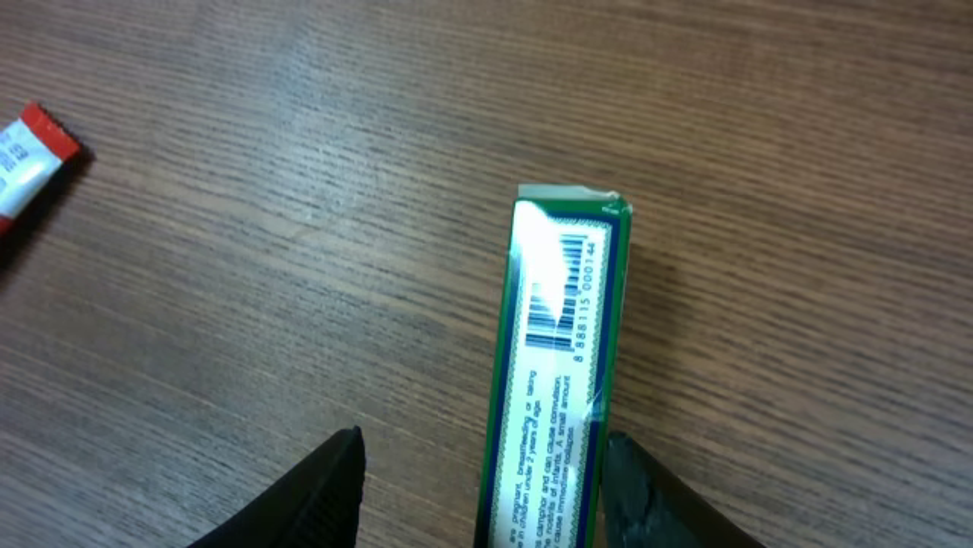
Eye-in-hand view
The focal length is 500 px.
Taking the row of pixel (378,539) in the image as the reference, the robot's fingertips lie above it.
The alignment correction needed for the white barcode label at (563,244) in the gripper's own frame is 16 millimetres to the right and 36 millimetres up.
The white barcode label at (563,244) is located 44 millimetres from the end effector's fingertips.
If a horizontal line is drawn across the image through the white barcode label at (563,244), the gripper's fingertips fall below it.
